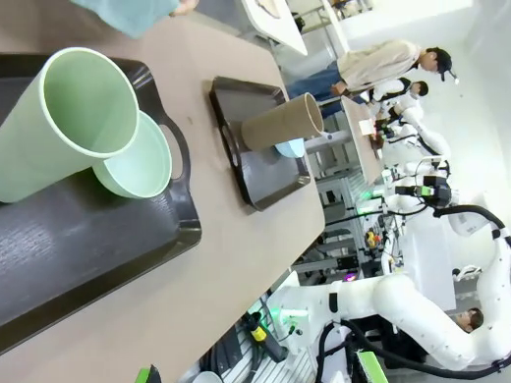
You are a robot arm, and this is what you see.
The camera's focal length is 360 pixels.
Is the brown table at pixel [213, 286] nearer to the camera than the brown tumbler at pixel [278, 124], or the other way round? The brown table
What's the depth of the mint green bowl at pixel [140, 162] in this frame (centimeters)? Around 43.5 cm
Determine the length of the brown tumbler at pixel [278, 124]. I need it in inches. Around 6.9 in
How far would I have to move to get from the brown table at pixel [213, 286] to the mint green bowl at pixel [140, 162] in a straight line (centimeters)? Around 24.1 cm
